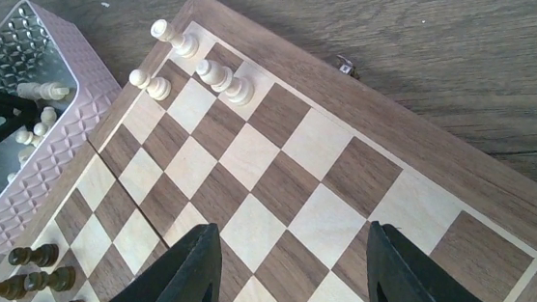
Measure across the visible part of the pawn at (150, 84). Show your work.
Physical size ~ 2.9 cm
Edges: (130, 74), (168, 93)
Size in pixels = sqrt((168 - 130)**2 + (93 - 74)**2) = 42 px
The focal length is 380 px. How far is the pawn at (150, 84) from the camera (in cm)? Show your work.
Depth = focal length * physical size / size in pixels = 380 * 2.9 / 42 = 26.2 cm
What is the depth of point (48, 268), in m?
0.266
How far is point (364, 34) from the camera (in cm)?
24.1
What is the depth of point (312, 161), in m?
0.203
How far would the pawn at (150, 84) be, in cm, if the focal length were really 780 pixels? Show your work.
Depth = focal length * physical size / size in pixels = 780 * 2.9 / 42 = 53.9 cm
